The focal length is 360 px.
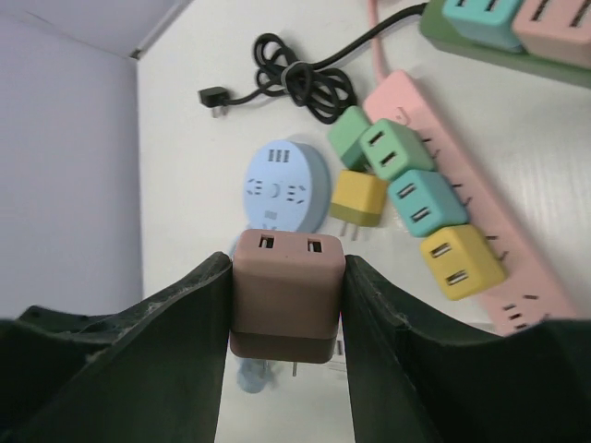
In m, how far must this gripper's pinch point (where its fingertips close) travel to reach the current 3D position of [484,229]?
0.15

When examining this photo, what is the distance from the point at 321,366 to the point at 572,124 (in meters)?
0.29

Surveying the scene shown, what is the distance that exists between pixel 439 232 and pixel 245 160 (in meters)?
0.31

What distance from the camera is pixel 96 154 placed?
717mm

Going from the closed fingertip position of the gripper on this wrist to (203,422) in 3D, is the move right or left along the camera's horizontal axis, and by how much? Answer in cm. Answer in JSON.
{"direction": "left", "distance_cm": 2.2}

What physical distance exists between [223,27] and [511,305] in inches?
19.80

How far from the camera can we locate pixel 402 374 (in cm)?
6.5

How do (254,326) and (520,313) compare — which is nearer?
(254,326)

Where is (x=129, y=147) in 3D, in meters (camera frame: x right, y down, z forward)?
(-0.347, -0.152, 0.766)

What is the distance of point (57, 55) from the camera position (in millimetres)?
694

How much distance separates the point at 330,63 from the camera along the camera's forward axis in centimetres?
35.6

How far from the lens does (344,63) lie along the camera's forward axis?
1.172 ft

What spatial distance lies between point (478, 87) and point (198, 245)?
1.373ft

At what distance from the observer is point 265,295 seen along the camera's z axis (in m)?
0.12

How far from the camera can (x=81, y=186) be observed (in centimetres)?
68.9

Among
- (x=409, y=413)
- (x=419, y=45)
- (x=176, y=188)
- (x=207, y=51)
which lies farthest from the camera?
(x=176, y=188)

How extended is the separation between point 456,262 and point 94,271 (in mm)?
673

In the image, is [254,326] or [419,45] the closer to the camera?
[254,326]

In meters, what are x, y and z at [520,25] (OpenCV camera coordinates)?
(0.116, -0.099, 0.183)

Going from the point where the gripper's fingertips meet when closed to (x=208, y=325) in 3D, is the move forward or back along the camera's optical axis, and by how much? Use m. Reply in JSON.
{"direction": "back", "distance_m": 0.049}

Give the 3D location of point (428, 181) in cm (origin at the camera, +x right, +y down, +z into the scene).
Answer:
(8.3, -2.3, 22.4)

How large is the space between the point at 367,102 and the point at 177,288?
0.835 feet

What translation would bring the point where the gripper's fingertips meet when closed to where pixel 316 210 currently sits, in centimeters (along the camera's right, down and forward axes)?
(2.5, -2.6, 20.8)

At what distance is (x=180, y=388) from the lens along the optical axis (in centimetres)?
7.7

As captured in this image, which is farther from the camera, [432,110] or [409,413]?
[432,110]

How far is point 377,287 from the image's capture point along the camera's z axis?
0.10 m

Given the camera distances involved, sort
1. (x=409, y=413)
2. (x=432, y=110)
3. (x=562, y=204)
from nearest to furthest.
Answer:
1. (x=409, y=413)
2. (x=562, y=204)
3. (x=432, y=110)
